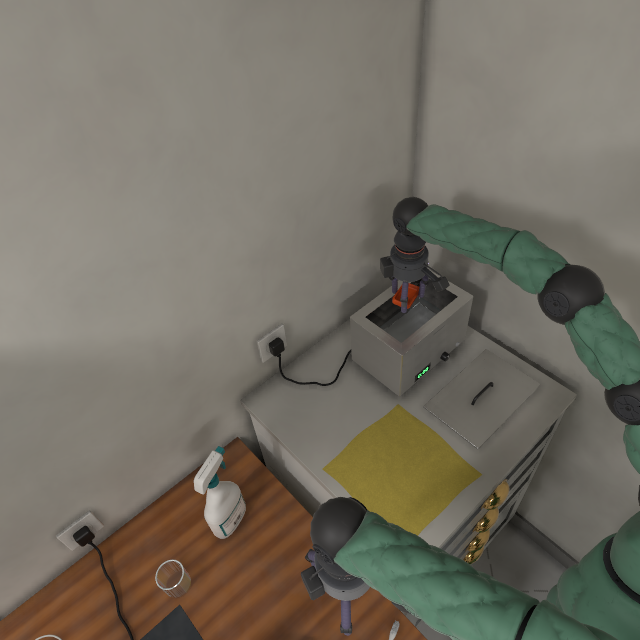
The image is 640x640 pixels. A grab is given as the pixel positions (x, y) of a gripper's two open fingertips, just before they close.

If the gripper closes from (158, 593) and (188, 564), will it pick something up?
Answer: Yes

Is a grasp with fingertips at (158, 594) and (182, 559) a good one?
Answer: Yes

